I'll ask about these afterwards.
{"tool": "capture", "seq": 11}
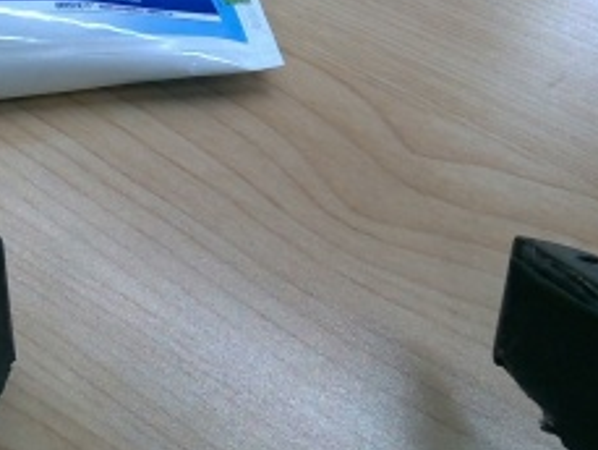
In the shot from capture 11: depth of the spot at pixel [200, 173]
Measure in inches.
5.6 in

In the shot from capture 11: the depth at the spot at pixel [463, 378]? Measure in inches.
4.9 in

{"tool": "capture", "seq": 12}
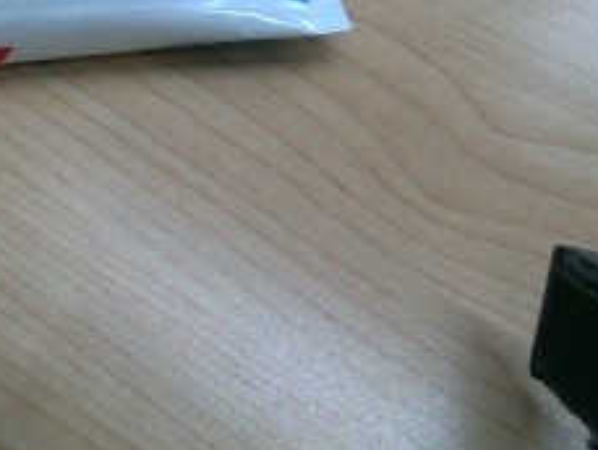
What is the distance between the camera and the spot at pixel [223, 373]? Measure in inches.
4.1 in

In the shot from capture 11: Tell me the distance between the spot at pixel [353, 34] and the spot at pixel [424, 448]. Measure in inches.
4.6 in

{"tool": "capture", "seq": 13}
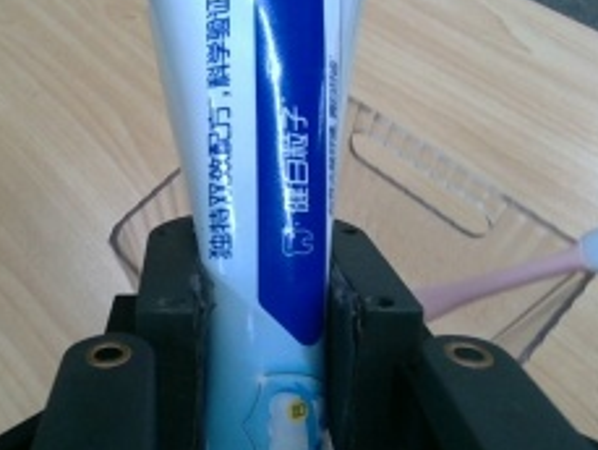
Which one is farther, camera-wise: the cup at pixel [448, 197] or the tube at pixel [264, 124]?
the cup

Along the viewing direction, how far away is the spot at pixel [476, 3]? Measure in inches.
16.3 in

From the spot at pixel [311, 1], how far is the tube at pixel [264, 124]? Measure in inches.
0.7 in

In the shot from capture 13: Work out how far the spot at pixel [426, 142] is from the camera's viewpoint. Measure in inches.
13.4 in

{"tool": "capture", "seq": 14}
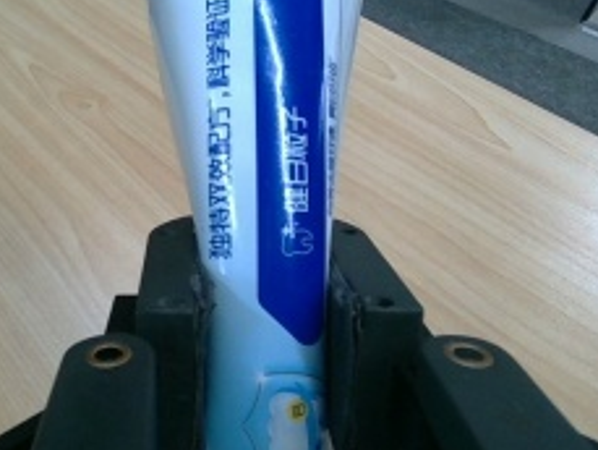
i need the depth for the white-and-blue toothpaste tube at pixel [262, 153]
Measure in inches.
3.2 in

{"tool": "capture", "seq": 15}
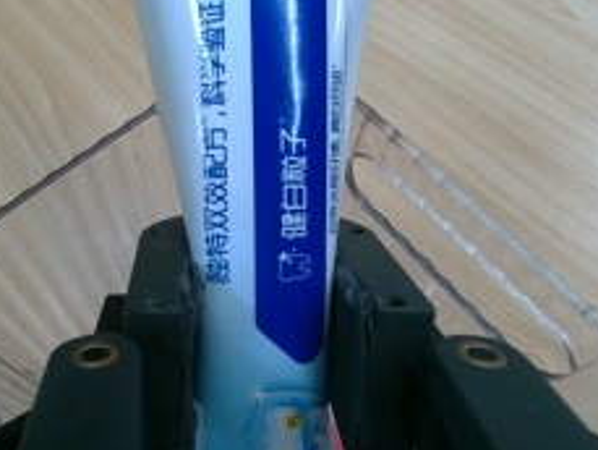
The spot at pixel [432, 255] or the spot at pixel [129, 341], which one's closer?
the spot at pixel [129, 341]

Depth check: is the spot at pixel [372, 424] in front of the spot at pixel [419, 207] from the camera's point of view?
yep

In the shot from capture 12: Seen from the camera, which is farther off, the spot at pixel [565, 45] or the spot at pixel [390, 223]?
the spot at pixel [565, 45]

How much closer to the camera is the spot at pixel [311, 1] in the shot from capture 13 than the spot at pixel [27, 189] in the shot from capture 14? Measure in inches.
9.1 in

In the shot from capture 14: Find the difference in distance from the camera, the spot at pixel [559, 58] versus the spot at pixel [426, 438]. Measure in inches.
54.2 in

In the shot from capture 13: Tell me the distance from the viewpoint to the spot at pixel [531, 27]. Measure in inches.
15.8 in

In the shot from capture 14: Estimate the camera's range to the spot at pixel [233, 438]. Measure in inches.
3.2 in

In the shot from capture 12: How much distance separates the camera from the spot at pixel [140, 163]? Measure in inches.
4.8 in

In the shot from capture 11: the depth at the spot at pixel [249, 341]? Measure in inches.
4.8 in

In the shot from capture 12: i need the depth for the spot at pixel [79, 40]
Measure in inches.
4.8 in

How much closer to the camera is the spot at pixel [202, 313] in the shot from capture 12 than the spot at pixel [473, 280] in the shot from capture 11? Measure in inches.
1.1 in

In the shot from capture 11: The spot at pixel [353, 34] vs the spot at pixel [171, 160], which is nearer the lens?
the spot at pixel [171, 160]

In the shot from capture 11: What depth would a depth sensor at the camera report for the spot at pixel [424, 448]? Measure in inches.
4.5 in

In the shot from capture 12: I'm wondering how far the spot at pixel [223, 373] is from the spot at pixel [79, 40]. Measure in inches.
3.1 in

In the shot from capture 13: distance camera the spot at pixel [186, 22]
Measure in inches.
3.0 in

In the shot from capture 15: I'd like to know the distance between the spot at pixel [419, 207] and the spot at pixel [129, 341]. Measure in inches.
7.3 in

